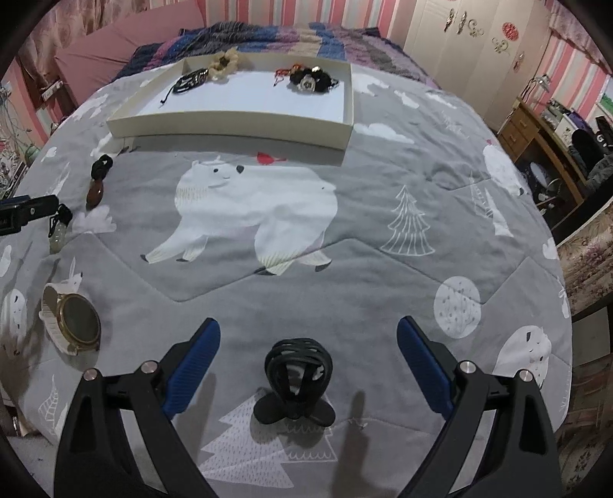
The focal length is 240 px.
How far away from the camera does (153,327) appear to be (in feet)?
0.446

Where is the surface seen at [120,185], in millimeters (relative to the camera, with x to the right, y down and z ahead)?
(-201, -72, 189)

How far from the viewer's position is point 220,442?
105 millimetres

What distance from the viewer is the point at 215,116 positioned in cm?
20.5

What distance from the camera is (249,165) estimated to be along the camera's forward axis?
211 mm

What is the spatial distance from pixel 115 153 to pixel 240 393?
31.4 cm

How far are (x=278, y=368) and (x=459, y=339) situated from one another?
0.146 m

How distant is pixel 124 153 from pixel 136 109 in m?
0.113

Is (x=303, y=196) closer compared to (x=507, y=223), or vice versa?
(x=303, y=196)

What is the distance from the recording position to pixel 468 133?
0.312m

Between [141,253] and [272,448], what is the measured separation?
17.5 cm

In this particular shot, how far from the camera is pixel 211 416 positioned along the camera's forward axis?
0.113 meters

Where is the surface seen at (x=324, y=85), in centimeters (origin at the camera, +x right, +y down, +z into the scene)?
(2.6, -24.8, 28.7)

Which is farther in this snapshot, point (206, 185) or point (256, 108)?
point (256, 108)

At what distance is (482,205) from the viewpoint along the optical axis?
22.8 centimetres

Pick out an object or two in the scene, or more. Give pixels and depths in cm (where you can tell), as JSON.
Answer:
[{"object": "beige strap", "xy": [53, 324]}, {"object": "grey bear-print quilt", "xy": [345, 268], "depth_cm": 17.3}, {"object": "wooden desk", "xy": [536, 130]}]

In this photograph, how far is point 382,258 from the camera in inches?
7.09

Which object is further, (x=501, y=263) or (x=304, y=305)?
(x=501, y=263)
